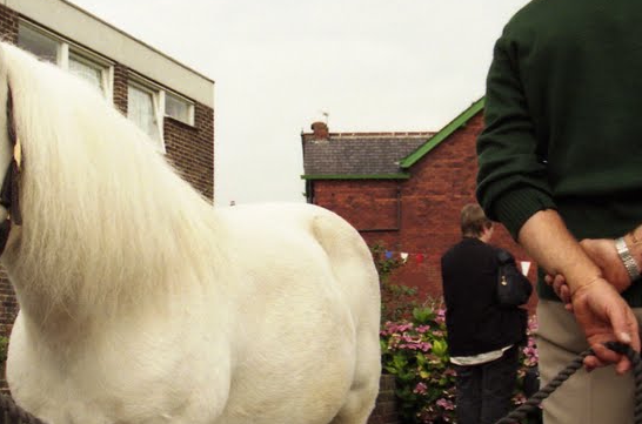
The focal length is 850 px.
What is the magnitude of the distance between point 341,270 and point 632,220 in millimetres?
1956

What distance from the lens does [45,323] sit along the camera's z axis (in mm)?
2242

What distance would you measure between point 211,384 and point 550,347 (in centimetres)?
97

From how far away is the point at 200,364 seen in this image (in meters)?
2.37

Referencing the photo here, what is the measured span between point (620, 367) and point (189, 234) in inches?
51.3

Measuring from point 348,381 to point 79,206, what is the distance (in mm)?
1447

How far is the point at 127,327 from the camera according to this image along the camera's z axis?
7.38ft

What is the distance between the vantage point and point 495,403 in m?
7.54

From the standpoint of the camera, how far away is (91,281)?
2186 mm

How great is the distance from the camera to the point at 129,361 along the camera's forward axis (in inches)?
87.0

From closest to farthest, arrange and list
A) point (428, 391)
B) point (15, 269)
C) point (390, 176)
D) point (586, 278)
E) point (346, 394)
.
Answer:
point (586, 278) → point (15, 269) → point (346, 394) → point (428, 391) → point (390, 176)

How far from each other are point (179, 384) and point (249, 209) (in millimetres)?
1287

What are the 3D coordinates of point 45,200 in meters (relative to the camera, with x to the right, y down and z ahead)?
(-0.71, -0.03, 2.13)

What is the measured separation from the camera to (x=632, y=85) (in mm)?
1789

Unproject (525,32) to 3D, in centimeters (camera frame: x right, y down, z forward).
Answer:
(44, -39, 194)

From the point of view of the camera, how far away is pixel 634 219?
180 cm

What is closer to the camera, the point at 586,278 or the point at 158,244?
the point at 586,278

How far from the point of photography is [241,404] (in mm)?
2693

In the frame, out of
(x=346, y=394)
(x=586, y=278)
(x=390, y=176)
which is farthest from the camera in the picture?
(x=390, y=176)

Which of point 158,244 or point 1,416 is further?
point 1,416

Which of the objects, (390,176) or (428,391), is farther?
(390,176)

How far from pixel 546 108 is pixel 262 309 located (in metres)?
1.28

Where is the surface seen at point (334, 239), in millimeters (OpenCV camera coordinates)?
(54, 119, 3712)
